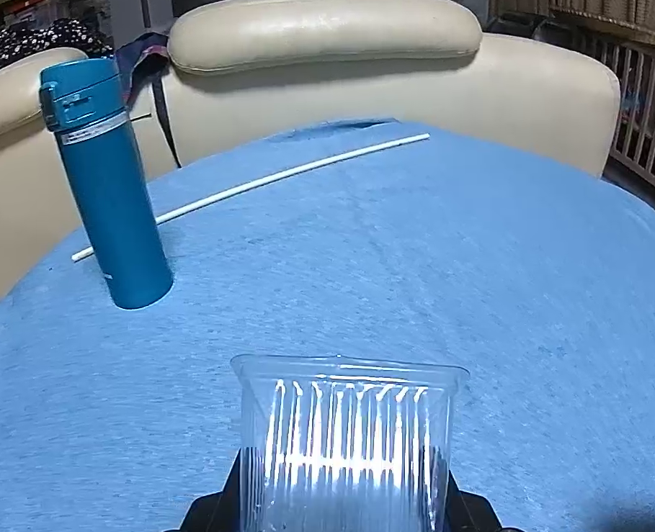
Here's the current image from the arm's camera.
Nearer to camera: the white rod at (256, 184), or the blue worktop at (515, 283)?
the blue worktop
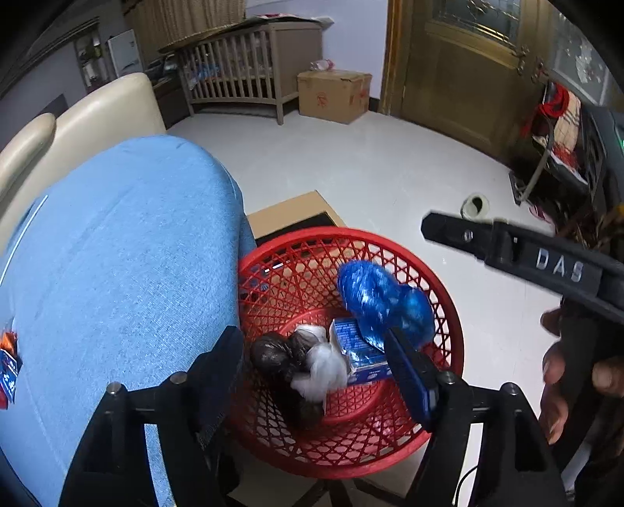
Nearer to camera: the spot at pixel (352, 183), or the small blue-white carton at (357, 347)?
the small blue-white carton at (357, 347)
